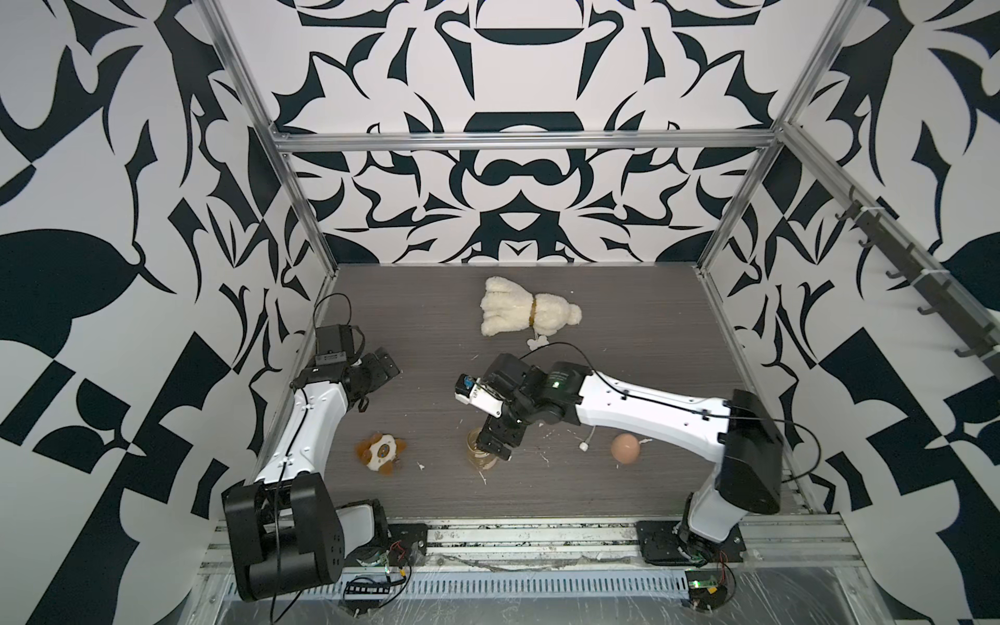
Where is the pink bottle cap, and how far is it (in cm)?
(625, 448), 84.1 cm
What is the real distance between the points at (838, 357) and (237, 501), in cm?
102.6
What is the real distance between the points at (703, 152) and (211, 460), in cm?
129.0
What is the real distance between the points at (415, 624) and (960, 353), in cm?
92.2
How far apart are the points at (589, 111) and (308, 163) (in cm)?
70.4
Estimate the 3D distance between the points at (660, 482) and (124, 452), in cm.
93.9
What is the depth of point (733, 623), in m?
0.685
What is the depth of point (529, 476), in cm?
84.3
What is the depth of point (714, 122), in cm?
94.0
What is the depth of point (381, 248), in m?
1.217
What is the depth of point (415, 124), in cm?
92.6
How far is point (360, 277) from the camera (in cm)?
121.6
